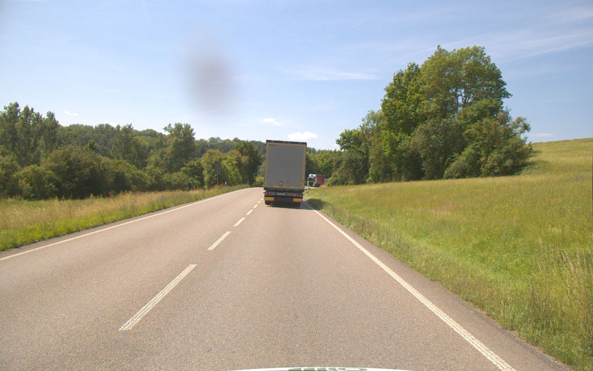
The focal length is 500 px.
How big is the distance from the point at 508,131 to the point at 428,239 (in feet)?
152

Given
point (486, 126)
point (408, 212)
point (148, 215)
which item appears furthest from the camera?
point (486, 126)

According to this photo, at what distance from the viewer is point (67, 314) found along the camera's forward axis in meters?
5.60

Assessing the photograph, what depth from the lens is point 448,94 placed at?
71791 mm

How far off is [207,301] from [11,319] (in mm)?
2151

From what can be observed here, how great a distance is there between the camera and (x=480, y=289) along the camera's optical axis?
6.76m

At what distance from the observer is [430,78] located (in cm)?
7017

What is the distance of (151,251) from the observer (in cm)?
1048

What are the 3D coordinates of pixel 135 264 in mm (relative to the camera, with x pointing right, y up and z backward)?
(-2915, -1374, -8762)

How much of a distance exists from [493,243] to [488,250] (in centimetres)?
76

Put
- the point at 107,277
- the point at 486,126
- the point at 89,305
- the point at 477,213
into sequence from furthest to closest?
the point at 486,126
the point at 477,213
the point at 107,277
the point at 89,305

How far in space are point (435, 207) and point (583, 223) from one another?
409 inches

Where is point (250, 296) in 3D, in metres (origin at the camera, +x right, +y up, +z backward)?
(-0.67, -1.43, -6.56)

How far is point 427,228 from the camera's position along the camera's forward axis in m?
17.0

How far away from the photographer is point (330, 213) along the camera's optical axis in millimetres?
25240

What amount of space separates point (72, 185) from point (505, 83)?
66.2 meters

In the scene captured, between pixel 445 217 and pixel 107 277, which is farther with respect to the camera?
pixel 445 217

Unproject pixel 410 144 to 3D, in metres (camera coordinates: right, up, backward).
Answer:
(15.00, 5.04, -68.82)

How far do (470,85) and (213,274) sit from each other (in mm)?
71075

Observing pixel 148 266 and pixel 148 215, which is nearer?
pixel 148 266

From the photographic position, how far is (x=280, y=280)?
772 centimetres

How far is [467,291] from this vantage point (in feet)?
22.8

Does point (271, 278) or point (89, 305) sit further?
point (271, 278)
